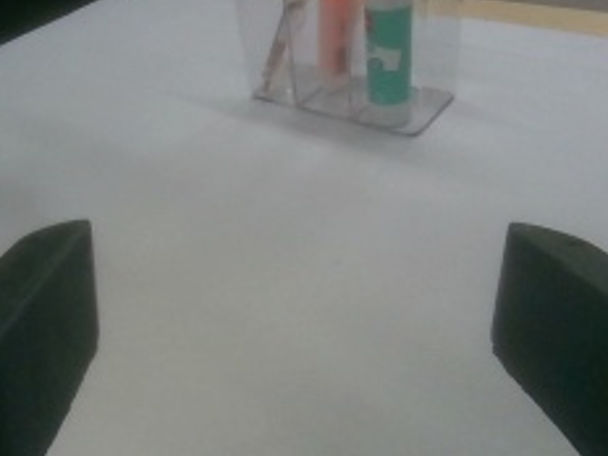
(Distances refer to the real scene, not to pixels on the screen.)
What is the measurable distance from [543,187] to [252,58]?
0.635 ft

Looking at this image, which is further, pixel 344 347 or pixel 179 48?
pixel 179 48

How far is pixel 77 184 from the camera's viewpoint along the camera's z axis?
333mm

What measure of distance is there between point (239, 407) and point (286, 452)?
0.083 feet

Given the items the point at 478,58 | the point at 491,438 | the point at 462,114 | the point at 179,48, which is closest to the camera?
the point at 491,438

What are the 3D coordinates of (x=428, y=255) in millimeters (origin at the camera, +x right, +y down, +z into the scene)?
(56, 12, 267)

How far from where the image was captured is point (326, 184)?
0.31m

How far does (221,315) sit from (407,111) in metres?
0.17

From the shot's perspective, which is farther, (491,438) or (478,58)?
(478,58)

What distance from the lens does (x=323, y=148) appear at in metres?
0.34

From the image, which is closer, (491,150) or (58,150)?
(491,150)

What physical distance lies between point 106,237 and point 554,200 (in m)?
0.23

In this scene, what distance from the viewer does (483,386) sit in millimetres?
215

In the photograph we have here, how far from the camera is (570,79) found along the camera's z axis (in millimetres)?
377

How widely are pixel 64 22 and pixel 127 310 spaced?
416 mm

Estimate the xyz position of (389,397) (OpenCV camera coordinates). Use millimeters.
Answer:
(30, 61, 213)

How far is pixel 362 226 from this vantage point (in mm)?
285

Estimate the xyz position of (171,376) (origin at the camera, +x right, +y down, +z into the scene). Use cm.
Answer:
(-5.3, 5.9, 22.5)

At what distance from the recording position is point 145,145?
0.36 m

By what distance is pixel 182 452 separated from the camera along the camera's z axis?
20.0 cm

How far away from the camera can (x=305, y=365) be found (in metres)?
0.23

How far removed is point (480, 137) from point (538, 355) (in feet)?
0.86

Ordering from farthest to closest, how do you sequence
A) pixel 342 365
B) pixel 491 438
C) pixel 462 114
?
pixel 462 114
pixel 342 365
pixel 491 438
